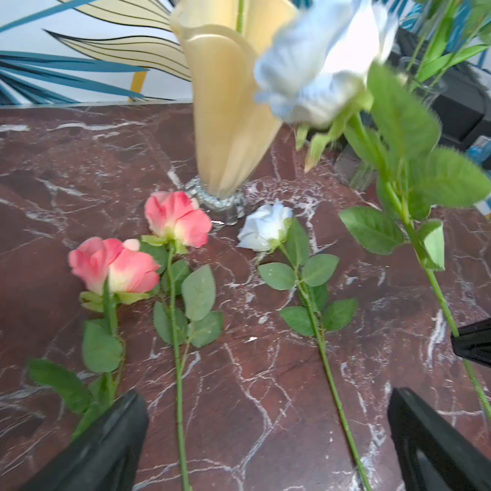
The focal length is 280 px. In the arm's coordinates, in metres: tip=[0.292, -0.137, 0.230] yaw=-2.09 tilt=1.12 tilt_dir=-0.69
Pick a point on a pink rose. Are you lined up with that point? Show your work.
Pink rose: at (179, 222)
Where the gripper would land if lowered vertically: (192, 436)
Offset right in the image ~ -0.052 m
Offset up in the image ~ 0.197 m
Image right, in the arm's axes = (cos(yaw), sin(yaw)) = (cos(-2.09), sin(-2.09)) = (-0.496, -0.868)
Image up, in the arm's axes = (-sin(yaw), cos(yaw)) = (0.868, -0.496)
Move = offset right * image right + offset up * image up = -0.052 * (-0.496, -0.868) + 0.197 * (0.868, -0.496) = (0.197, -0.053) m
Target = tip + move = (0.292, -0.137) + (0.197, -0.053) = (0.489, -0.190) m
Length of the move = sqrt(0.197**2 + (-0.053)**2) = 0.204 m
Lined up (within 0.02 m)? 0.204 >= 0.02, so no
